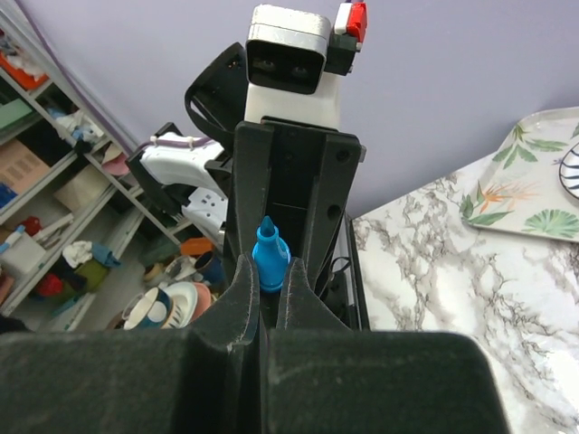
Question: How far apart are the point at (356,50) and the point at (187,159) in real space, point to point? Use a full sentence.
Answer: Taking depth into account, the point at (356,50) and the point at (187,159) are 292 mm apart.

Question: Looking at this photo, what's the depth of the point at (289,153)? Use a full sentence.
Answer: The distance between the lens and the point at (289,153) is 214 mm.

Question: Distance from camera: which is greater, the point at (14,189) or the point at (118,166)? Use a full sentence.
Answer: Seen from the camera, of the point at (14,189) and the point at (118,166) the further one is the point at (118,166).

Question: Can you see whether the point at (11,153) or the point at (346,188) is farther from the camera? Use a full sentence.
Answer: Of the point at (11,153) and the point at (346,188), the camera is farther from the point at (11,153).

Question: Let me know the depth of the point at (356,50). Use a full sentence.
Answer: The point at (356,50) has a depth from the camera of 186 mm.

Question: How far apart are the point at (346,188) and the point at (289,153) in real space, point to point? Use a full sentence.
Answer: The segment joining the point at (346,188) and the point at (289,153) has a length of 41 mm.

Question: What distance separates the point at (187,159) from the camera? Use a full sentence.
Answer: The picture puts the point at (187,159) at a depth of 429 mm.

